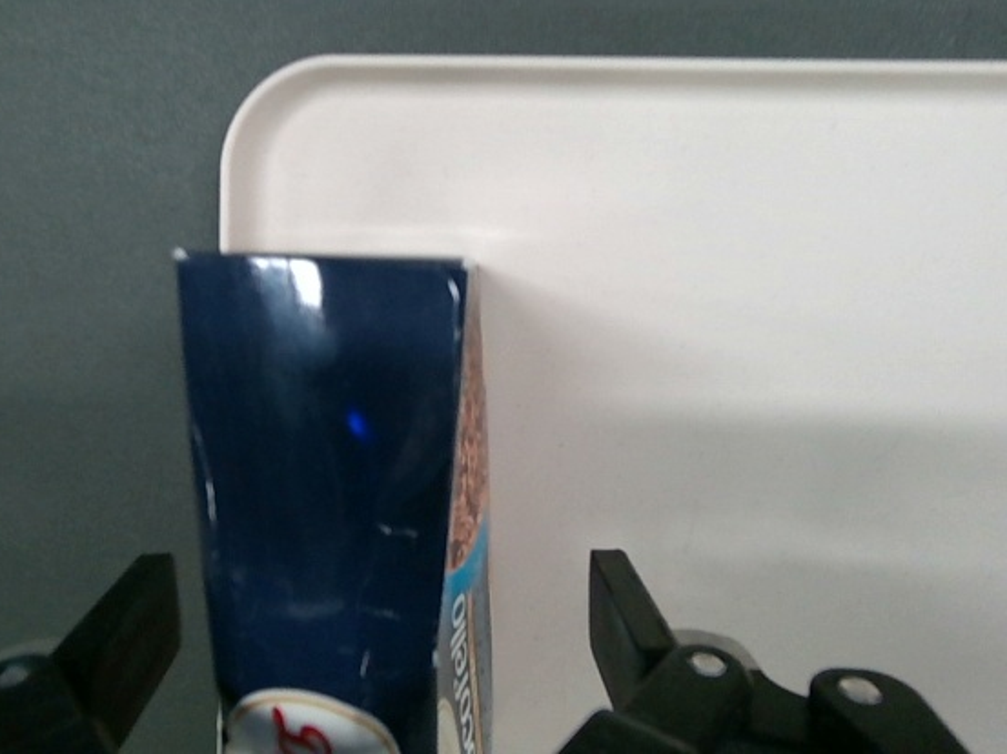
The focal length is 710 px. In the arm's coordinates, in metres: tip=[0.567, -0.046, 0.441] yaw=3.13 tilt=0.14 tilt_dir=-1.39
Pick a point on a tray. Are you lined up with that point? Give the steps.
Tray: at (716, 281)
Going straight down, the gripper lands at: (377, 552)
Gap right in the picture ≈ 0.090 m
Gap up in the picture ≈ 0.063 m
Picture right, in the arm's axes = (cos(yaw), sin(yaw)) = (cos(3.13), sin(3.13)) = (-1.000, 0.012)
Picture up, in the arm's axes = (-sin(yaw), cos(yaw)) = (-0.012, -1.000)
Move = gap right × picture right + gap up × picture up = 0.090 × (-1.000, 0.012) + 0.063 × (-0.012, -1.000) = (-0.091, -0.062) m
New position = tip + move = (0.567, -0.046) + (-0.091, -0.062) = (0.476, -0.108) m
Length of the move = √((-0.091)² + (-0.062)²) = 0.110 m
Lined up (within 0.02 m)? 0.110 ≥ 0.02, so no
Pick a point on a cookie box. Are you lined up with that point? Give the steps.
Cookie box: at (328, 481)
Going straight down, the gripper lands at: (377, 552)
Gap right in the picture ≈ -0.006 m
Gap up in the picture ≈ 0.023 m
Picture right, in the arm's axes = (cos(yaw), sin(yaw)) = (cos(3.13), sin(3.13)) = (-1.000, 0.012)
Picture up, in the arm's axes = (-sin(yaw), cos(yaw)) = (-0.012, -1.000)
Move = gap right × picture right + gap up × picture up = -0.006 × (-1.000, 0.012) + 0.023 × (-0.012, -1.000) = (0.006, -0.023) m
New position = tip + move = (0.567, -0.046) + (0.006, -0.023) = (0.573, -0.069) m
Length of the move = √(0.006² + (-0.023)²) = 0.024 m
Lined up (within 0.02 m)? 0.024 ≥ 0.02, so no
